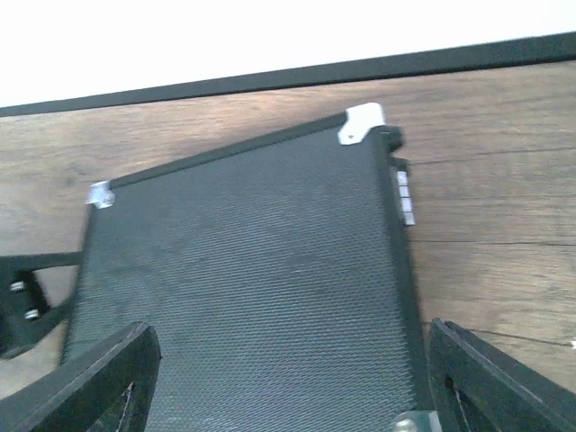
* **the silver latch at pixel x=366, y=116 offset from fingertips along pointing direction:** 115 mm
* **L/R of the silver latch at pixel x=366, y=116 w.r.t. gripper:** right
